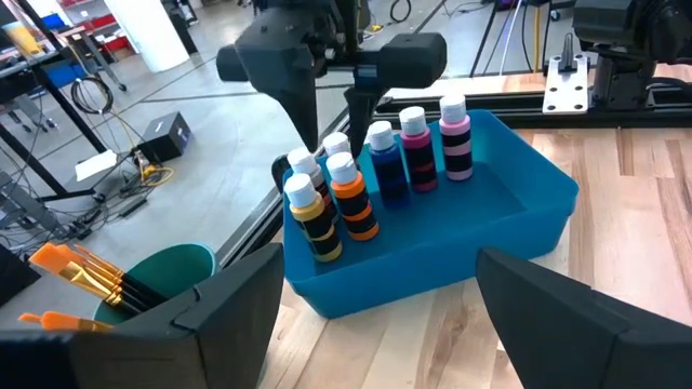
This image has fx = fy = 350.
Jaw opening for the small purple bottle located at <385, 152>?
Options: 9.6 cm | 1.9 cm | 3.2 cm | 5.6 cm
3.2 cm

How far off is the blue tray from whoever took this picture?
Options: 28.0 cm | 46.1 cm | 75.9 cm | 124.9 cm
28.0 cm

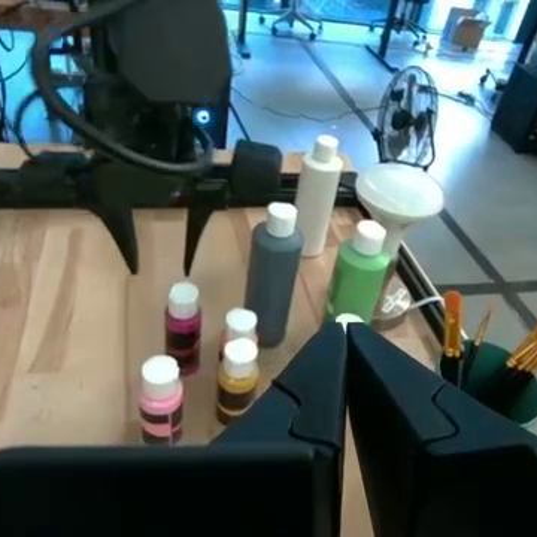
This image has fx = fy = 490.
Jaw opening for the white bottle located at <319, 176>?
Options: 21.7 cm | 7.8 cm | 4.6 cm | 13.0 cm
4.6 cm

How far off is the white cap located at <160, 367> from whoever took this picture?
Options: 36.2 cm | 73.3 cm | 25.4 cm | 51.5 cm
36.2 cm

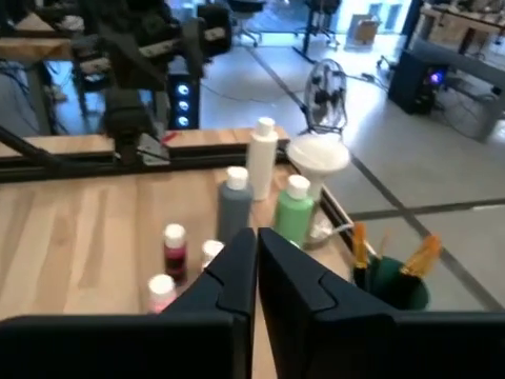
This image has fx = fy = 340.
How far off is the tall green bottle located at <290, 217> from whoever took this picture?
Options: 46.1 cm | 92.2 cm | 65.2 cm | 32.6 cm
46.1 cm

